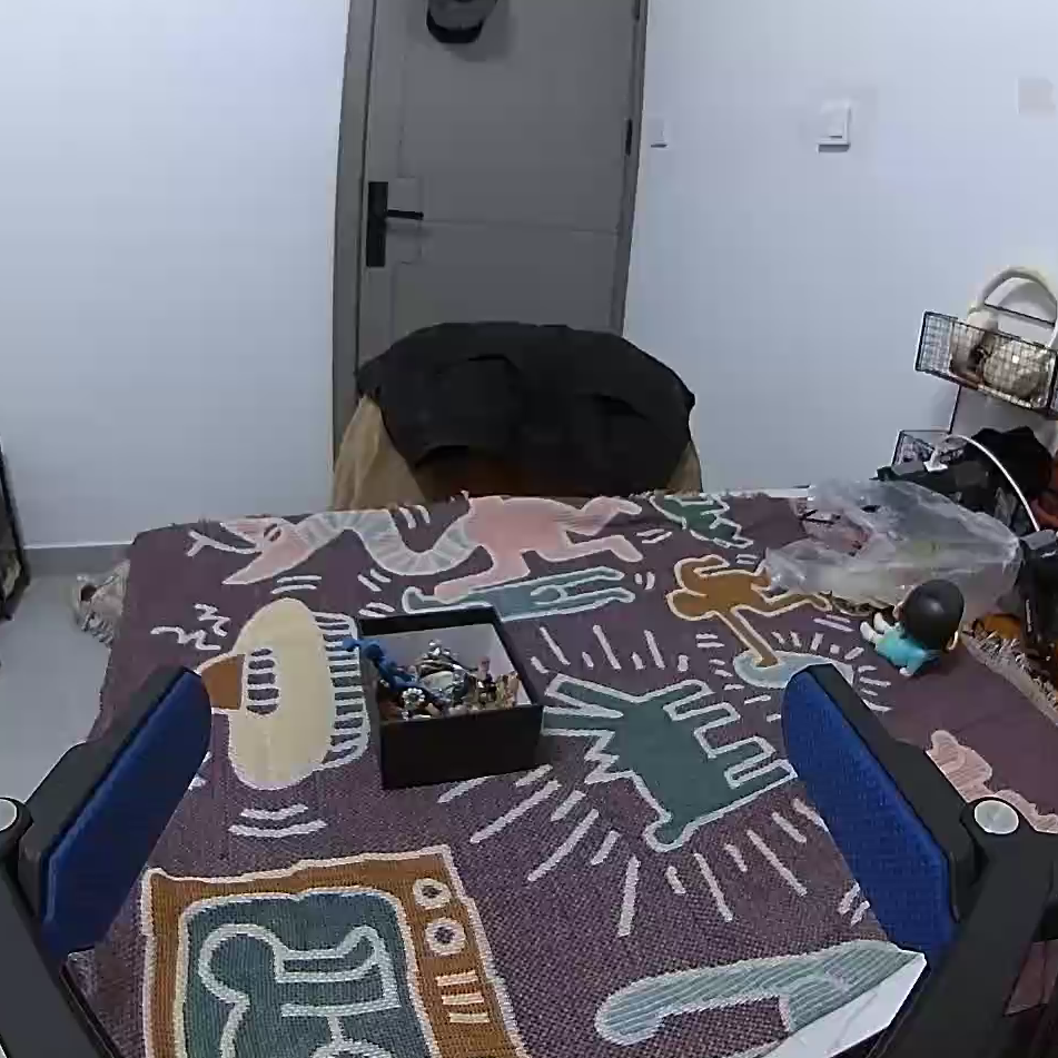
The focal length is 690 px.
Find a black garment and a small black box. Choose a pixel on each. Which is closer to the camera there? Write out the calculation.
Black garment: pixel (587, 415), depth ~ 96.3 cm
Small black box: pixel (488, 742), depth ~ 40.7 cm
Comparison: 40.7 < 96.3
Closer: small black box
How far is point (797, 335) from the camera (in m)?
1.360
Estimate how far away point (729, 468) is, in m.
1.631
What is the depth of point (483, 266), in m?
1.901
